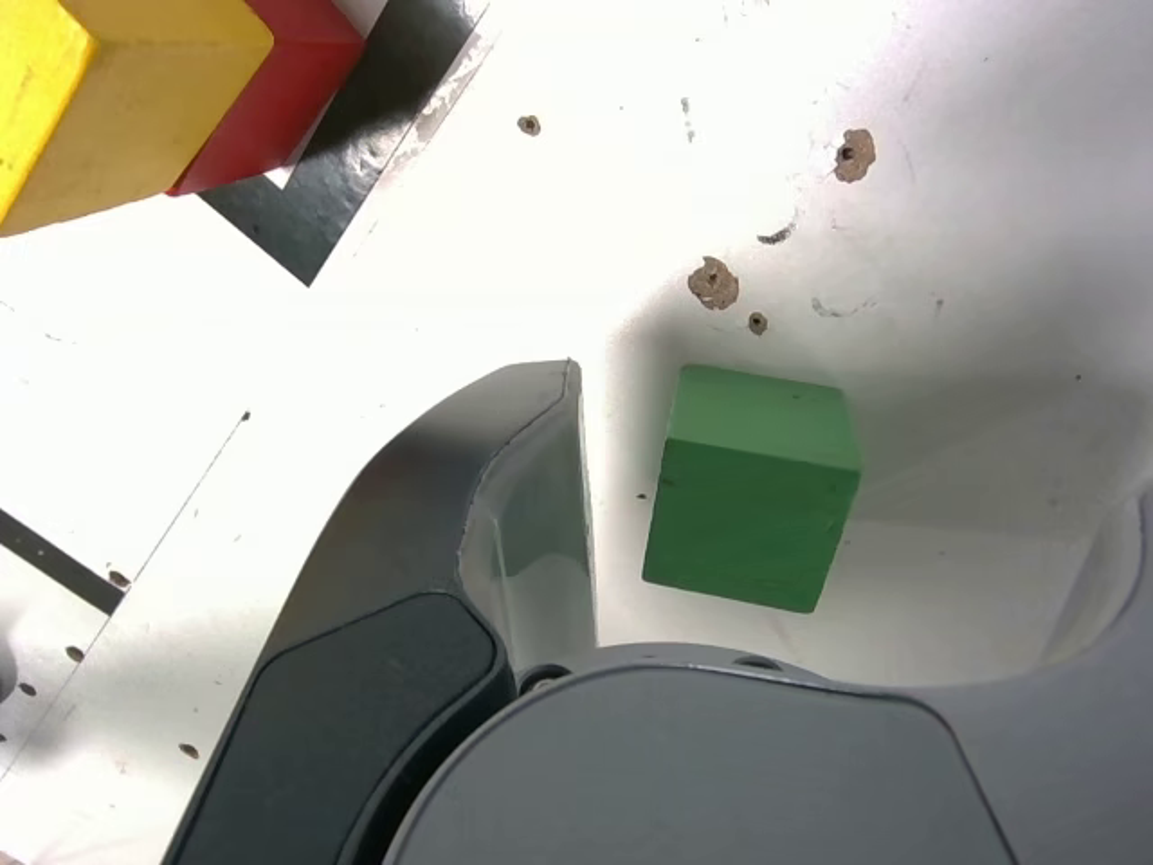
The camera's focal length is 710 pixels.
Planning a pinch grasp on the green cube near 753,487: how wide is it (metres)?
Maybe 0.04 m.

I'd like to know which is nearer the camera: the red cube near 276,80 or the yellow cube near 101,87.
Pretty sure it's the yellow cube.

